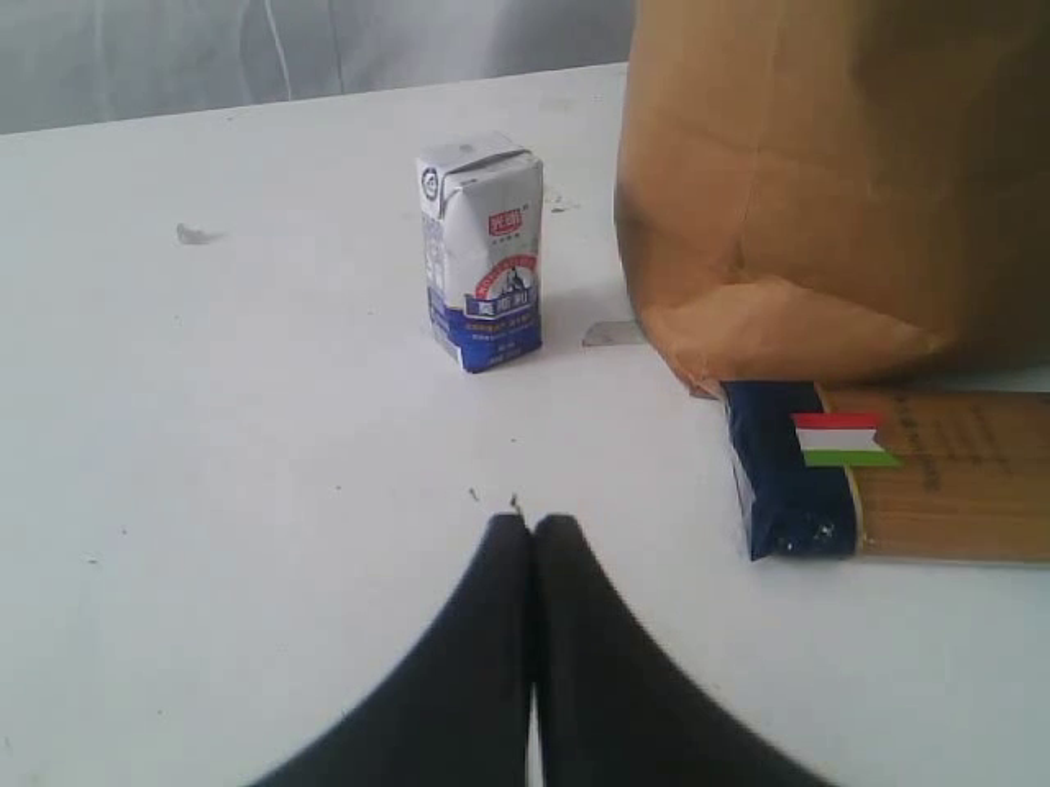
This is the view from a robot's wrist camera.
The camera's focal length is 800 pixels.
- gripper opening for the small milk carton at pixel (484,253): 5.3cm
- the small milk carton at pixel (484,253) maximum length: 10.7cm
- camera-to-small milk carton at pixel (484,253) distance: 35.3cm
